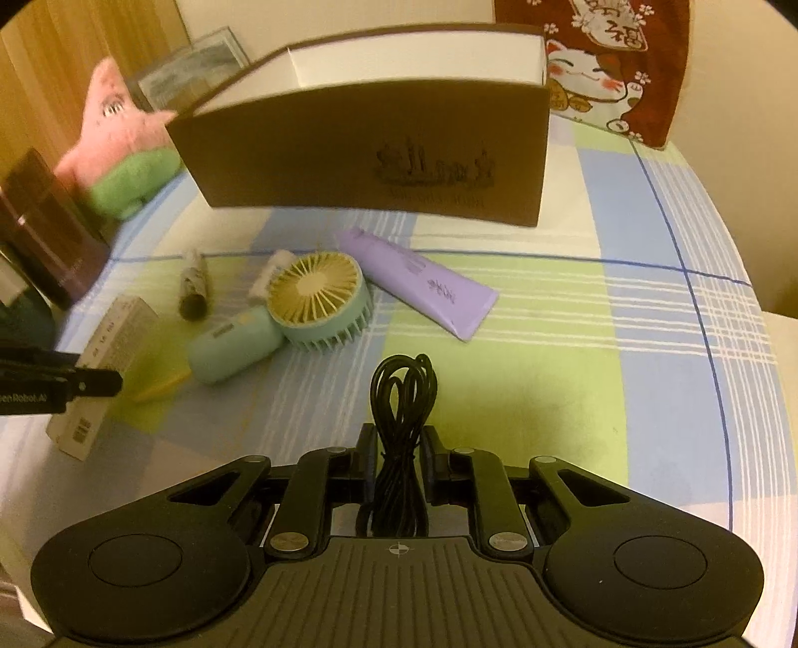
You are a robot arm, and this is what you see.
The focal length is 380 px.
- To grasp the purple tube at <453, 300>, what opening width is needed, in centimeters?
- roughly 3.3 cm
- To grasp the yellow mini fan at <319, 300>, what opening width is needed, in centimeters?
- roughly 6.0 cm
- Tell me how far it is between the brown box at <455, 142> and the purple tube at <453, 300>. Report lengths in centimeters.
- roughly 10.9 cm
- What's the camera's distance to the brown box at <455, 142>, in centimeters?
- roughly 22.4 cm
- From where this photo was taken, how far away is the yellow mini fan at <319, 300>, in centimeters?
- roughly 21.9 cm
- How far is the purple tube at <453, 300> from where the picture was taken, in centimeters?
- roughly 23.2 cm
